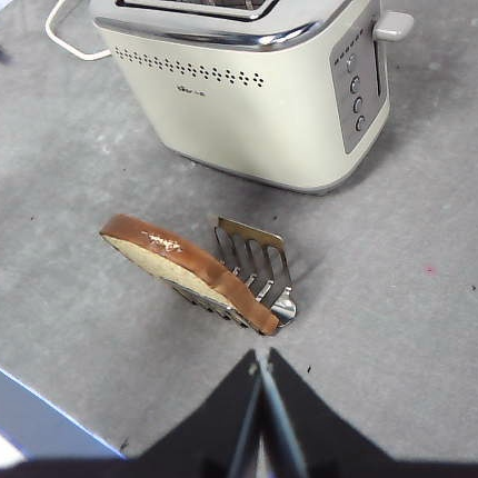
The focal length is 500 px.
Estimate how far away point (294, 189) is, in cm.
48.9
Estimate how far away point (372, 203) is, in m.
0.476
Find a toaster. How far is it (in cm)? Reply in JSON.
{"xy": [267, 91], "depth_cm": 39.0}
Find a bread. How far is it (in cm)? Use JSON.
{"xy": [168, 256], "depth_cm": 31.5}
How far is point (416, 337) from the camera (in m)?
0.393
